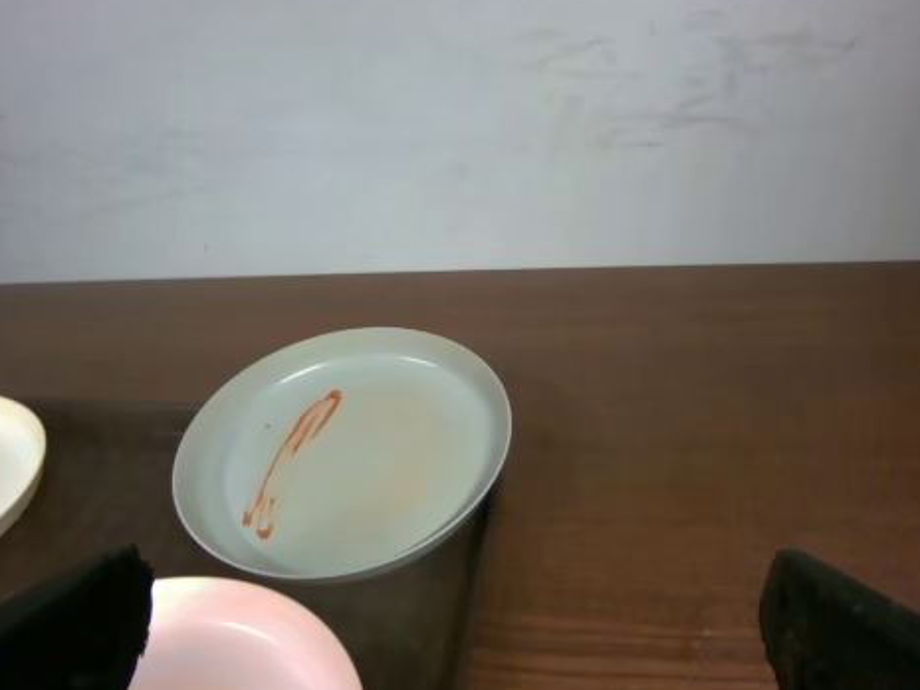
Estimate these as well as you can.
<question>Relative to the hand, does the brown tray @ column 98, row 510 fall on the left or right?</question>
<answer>Left</answer>
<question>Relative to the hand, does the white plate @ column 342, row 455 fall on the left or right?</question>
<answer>Left</answer>
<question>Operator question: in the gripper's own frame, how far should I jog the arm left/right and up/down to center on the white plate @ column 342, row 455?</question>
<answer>Left by 2.7 inches / down by 5.9 inches</answer>
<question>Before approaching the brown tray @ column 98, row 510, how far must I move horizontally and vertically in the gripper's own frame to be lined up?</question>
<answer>Left by 8.1 inches / down by 6.7 inches</answer>
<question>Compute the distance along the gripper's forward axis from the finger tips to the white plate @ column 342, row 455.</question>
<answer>Roughly 9.8 inches</answer>
